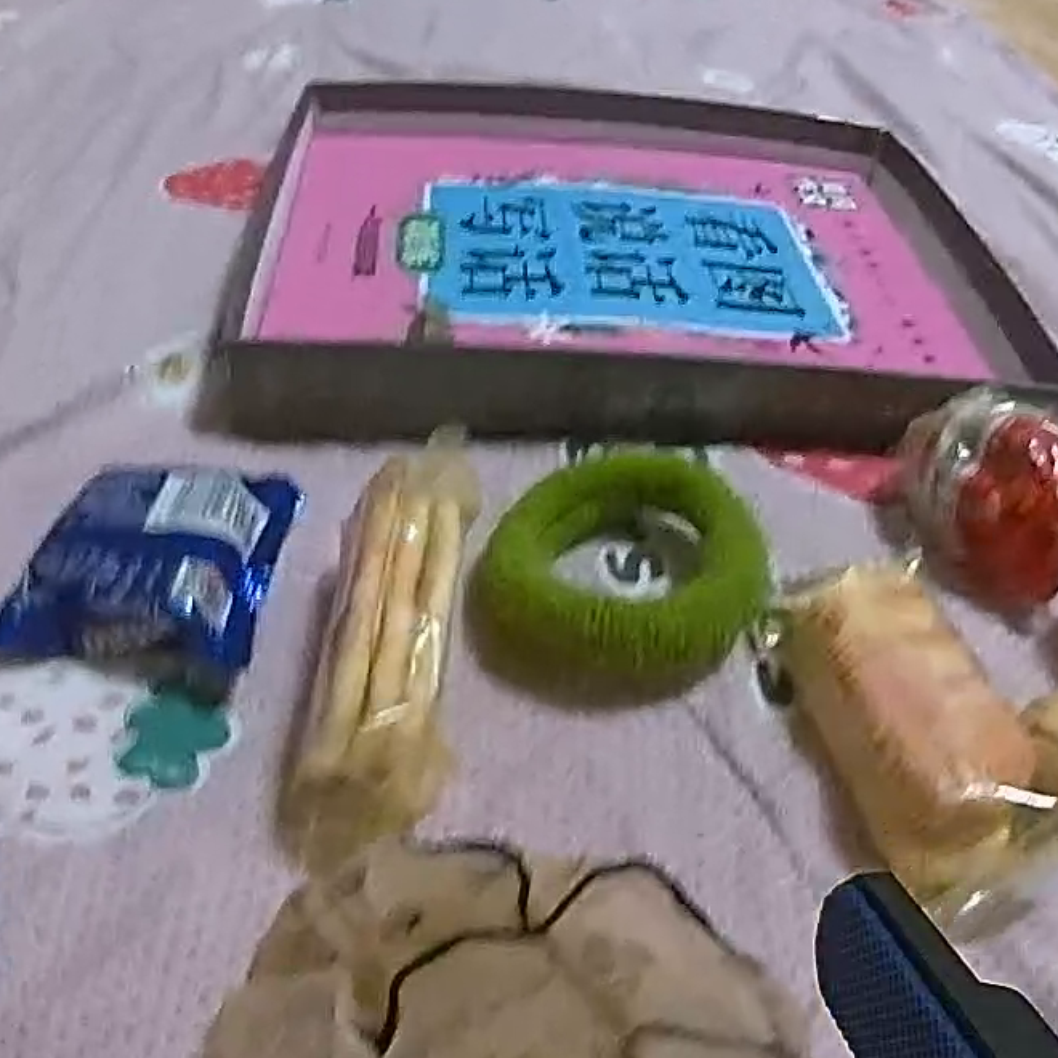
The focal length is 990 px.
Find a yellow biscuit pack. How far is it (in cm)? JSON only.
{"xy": [382, 650], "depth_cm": 21.1}
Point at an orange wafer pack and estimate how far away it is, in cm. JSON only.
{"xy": [911, 738], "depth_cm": 19.9}
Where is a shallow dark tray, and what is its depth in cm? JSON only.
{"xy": [638, 409], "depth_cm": 31.5}
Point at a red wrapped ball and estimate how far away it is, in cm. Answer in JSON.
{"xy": [1007, 513], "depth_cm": 24.7}
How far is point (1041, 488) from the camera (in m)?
0.24
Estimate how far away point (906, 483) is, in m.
0.28
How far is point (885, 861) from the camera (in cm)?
20.4
